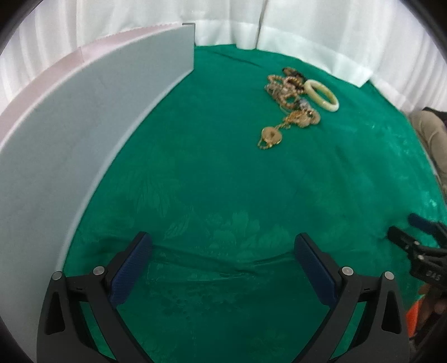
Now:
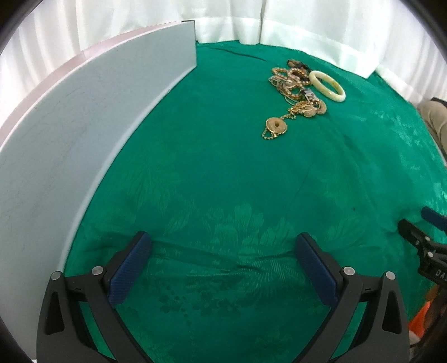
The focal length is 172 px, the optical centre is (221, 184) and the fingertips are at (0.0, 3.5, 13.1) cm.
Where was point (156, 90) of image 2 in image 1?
[155, 92]
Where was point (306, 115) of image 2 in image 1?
[300, 125]
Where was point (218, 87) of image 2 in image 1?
[215, 93]
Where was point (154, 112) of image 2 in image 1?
[153, 114]
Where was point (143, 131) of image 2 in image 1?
[141, 134]
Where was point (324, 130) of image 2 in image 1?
[317, 140]
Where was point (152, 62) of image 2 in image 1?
[152, 65]
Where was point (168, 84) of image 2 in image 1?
[166, 87]
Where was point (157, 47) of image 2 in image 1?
[158, 50]
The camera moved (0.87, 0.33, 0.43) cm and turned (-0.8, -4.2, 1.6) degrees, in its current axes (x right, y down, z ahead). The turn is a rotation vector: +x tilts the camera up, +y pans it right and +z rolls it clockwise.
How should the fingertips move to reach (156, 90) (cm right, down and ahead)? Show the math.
Match in image 1: (155, 92)
Lens distortion: too large to triangulate
Depth by eye ≈ 19.0 cm
Right of the camera ≈ -8.5 cm
Down from the camera ≈ -12.4 cm
From the fingertips = (right, down, depth) − fingertips = (-8.5, -12.4, 19.0) − (0.0, 3.5, 13.1) = (-8.5, -15.9, 5.9) cm
Would the fingertips close on that exact spot? no
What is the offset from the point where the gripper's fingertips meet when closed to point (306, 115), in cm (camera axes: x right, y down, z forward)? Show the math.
Match in image 1: (300, 125)
Lens distortion: too large to triangulate
Depth by eye ≈ 18.4 cm
Right of the camera ≈ 10.7 cm
Down from the camera ≈ -8.6 cm
From the fingertips = (right, down, depth) − fingertips = (10.7, -8.6, 18.4) − (0.0, 3.5, 13.1) = (10.7, -12.1, 5.3) cm
Would the fingertips close on that exact spot? no
